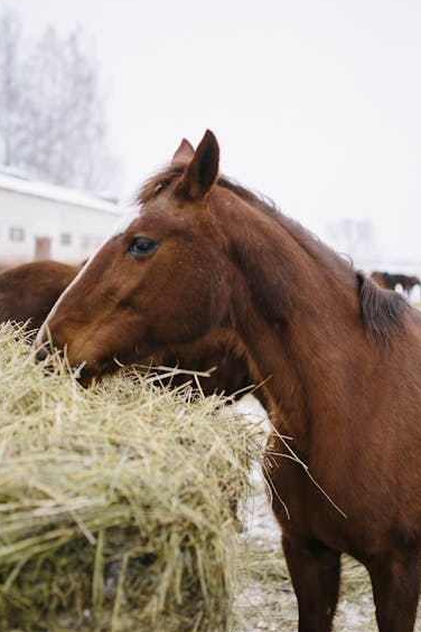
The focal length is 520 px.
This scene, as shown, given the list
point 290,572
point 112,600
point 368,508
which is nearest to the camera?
point 112,600

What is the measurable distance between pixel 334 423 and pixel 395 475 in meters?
0.30

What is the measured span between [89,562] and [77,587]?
6 cm

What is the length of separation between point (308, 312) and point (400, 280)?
2152 centimetres

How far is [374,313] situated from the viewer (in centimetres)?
212

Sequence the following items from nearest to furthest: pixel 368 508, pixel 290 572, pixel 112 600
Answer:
pixel 112 600
pixel 368 508
pixel 290 572

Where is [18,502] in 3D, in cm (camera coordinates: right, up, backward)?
(-41, -39, -108)

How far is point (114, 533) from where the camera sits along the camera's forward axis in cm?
112

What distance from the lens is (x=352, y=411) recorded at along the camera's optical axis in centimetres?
194

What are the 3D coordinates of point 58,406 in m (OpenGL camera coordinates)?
(-0.42, -0.25, -1.44)

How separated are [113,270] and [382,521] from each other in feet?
4.48

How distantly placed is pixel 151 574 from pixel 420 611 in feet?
9.68

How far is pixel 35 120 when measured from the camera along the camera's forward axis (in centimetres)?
3514

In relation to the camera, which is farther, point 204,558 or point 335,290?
point 335,290

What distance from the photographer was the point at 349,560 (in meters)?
3.92

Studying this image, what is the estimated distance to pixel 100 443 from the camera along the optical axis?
130cm

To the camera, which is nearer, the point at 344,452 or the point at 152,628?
the point at 152,628

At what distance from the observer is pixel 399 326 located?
7.15 feet

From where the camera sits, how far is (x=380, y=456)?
189 centimetres

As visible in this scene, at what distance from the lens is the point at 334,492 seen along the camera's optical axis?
1877 mm

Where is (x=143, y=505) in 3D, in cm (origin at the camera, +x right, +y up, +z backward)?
(-15, -43, -115)

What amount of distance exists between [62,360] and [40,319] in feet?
9.90

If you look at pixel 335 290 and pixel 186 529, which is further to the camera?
pixel 335 290
